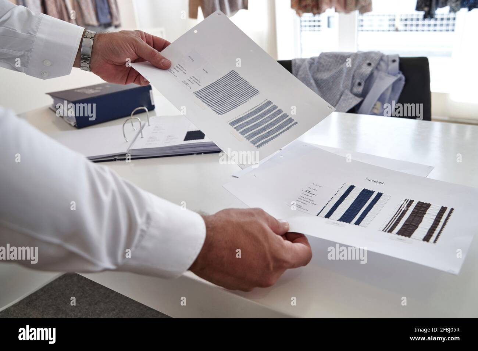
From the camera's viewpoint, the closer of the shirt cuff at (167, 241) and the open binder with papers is the shirt cuff.
